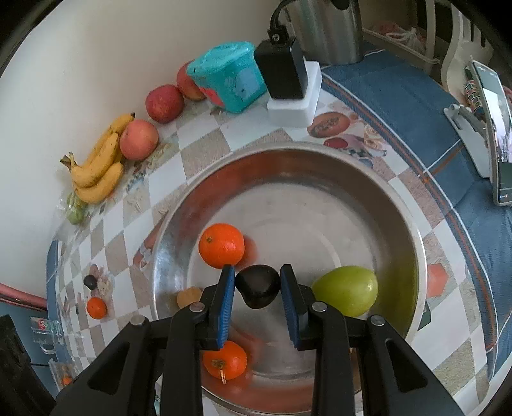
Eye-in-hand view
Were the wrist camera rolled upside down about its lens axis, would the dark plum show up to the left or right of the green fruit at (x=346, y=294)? right
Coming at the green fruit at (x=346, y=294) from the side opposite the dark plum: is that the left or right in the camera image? right
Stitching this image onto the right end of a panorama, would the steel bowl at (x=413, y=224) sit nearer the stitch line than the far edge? no
